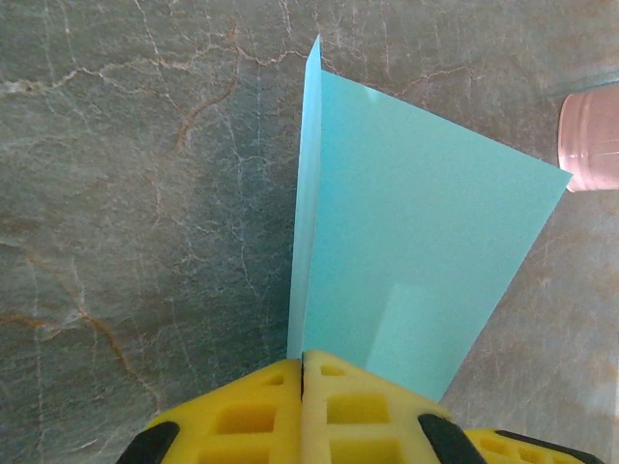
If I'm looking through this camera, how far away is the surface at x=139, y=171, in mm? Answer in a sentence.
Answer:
The distance between the lens and the surface at x=139, y=171 is 100 mm.
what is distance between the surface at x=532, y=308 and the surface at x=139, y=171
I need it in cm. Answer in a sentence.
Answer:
The surface at x=532, y=308 and the surface at x=139, y=171 are 31.2 cm apart.
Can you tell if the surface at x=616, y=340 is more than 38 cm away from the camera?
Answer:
yes
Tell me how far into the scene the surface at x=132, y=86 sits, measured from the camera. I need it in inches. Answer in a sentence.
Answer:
From where the picture was taken, the surface at x=132, y=86 is about 3.9 in away.
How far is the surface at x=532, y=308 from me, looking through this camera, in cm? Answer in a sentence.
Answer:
Looking through the camera, the surface at x=532, y=308 is about 30.2 cm away.
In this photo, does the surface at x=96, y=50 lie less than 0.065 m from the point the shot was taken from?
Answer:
no
